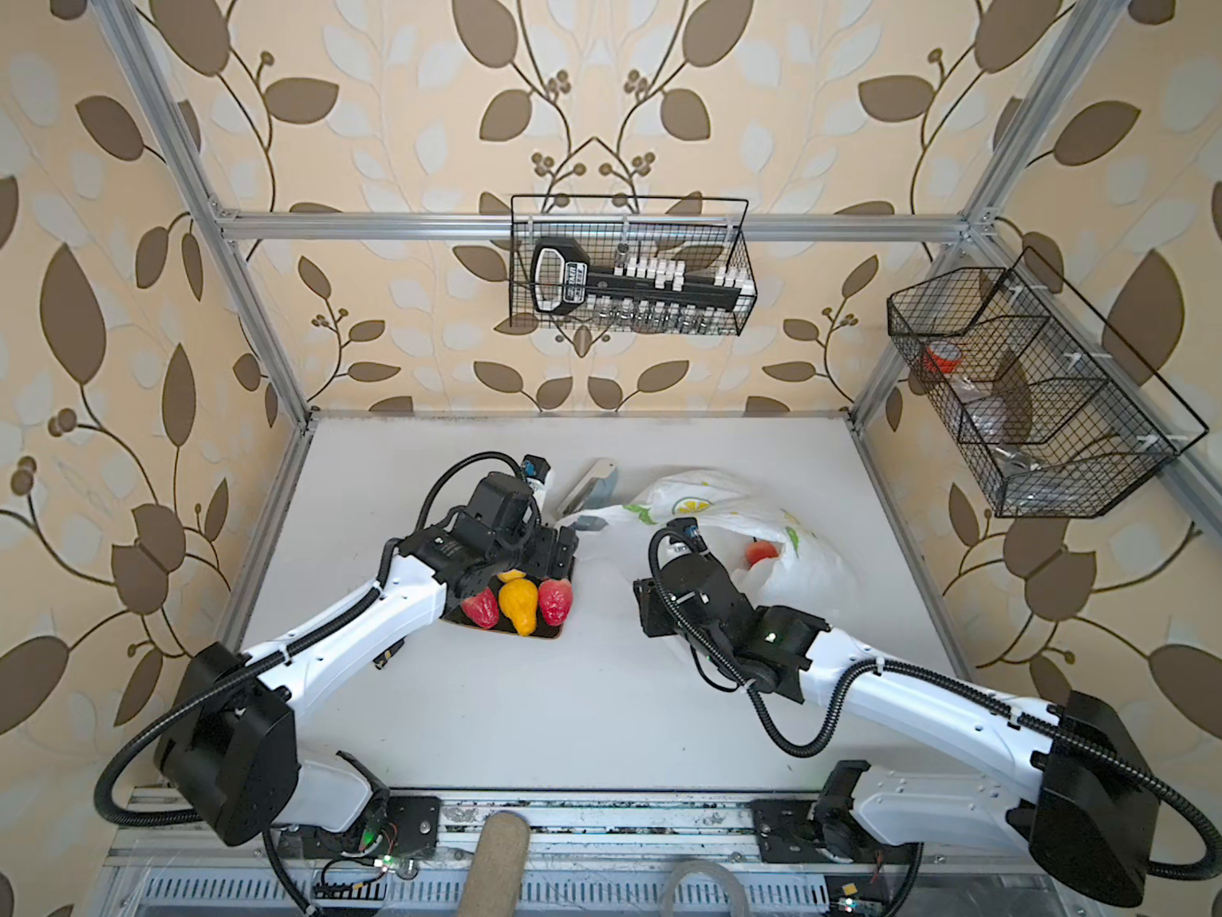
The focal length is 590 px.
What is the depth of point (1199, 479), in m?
0.593
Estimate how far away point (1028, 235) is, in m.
0.841
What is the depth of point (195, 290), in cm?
92.5
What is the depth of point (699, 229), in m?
0.921
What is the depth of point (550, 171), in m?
0.892
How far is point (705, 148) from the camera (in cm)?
85.7
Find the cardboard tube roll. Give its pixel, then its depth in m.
(489, 895), 0.679 m
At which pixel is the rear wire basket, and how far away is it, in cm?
(565, 274), 85.0 cm
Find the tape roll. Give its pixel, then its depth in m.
(739, 899), 0.718 m
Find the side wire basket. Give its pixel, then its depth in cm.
(1054, 416), 74.1 cm
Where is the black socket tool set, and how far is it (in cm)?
(660, 292), 84.1 cm
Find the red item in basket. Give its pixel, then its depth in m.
(942, 357), 0.894 m
